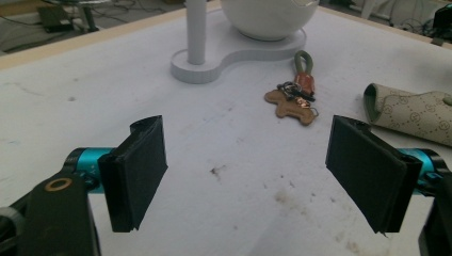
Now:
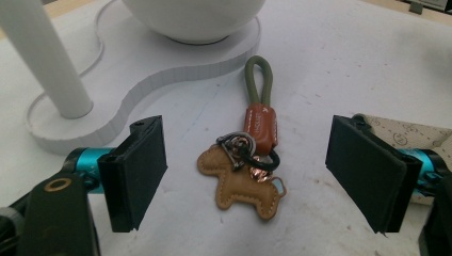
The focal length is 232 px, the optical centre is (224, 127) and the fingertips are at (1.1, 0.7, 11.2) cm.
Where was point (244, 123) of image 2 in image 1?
[294, 80]
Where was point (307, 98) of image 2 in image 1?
[336, 79]
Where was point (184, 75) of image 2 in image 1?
[255, 55]
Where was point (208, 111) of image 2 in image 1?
[270, 75]
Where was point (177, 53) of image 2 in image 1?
[250, 43]
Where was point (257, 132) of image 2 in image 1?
[302, 84]
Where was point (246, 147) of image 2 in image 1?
[296, 88]
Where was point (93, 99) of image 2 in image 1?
[205, 57]
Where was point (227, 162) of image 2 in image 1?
[283, 96]
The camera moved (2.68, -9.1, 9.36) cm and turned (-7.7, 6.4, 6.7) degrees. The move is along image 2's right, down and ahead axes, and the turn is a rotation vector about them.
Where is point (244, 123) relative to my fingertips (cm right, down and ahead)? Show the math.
In image 1: (294, 80)
Lens distortion: small
Corrected for the turn = (294, 80) rotated by (7.7, -6.4, -6.7) degrees = (261, 42)
Parallax in y = 42 - 123 = -81 px
Pixels from centre = 42 - 127 = -85 px
Depth = (focal length × move down - pixels from centre × move ahead) / parallax = (232 × (-9.1) - (-85) × 9.36) / (-81) = (-2111.2 - (-795.6)) / (-81) = -1315.6 / (-81) = 16.2 cm
Right of the camera = (x - centre x) × depth / focal length = (244 - 224) × 16.2 / 232 = 1.4 cm
Down from the camera = (y - centre y) × depth / focal length = (123 - 127) × 16.2 / 232 = -0.3 cm
Offset = (right, down, depth) - fingertips = (1.4, -0.3, 16.2) - (1.1, 0.7, 11.2) = (0.3, -1.0, 5.0) cm
Between the fingers? no
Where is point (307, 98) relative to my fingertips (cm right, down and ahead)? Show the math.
In image 1: (336, 79)
Lens distortion: small
Corrected for the turn = (336, 79) rotated by (7.7, -6.4, -6.7) degrees = (301, 37)
Parallax in y = 37 - 98 = -61 px
Pixels from centre = 37 - 127 = -90 px
Depth = (focal length × move down - pixels from centre × move ahead) / parallax = (232 × (-9.1) - (-90) × 9.36) / (-61) = (-2111.2 - (-842.4)) / (-61) = -1268.8 / (-61) = 20.8 cm
Right of the camera = (x - centre x) × depth / focal length = (307 - 224) × 20.8 / 232 = 7.4 cm
Down from the camera = (y - centre y) × depth / focal length = (98 - 127) × 20.8 / 232 = -2.6 cm
Offset = (right, down, depth) - fingertips = (7.4, -2.6, 20.8) - (1.1, 0.7, 11.2) = (6.3, -3.3, 9.6) cm
Between the fingers? no
